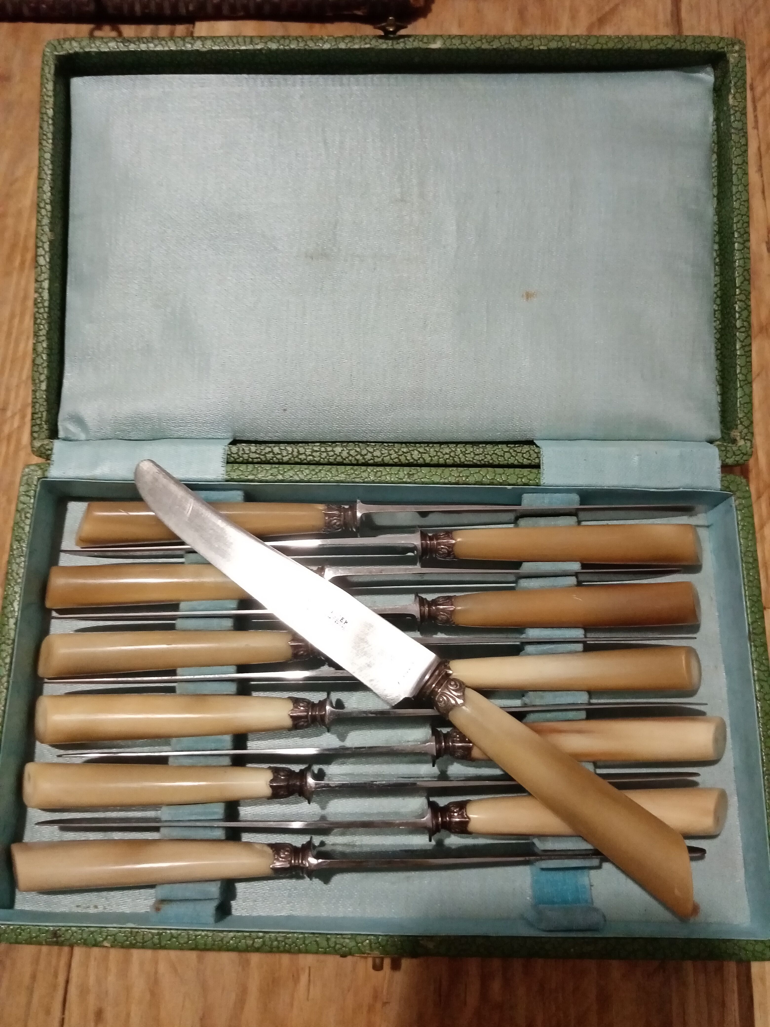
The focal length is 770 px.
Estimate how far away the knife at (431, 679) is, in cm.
25.1
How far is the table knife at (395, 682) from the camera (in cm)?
25.1
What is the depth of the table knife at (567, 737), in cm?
26.0
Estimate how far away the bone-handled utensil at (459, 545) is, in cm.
27.9
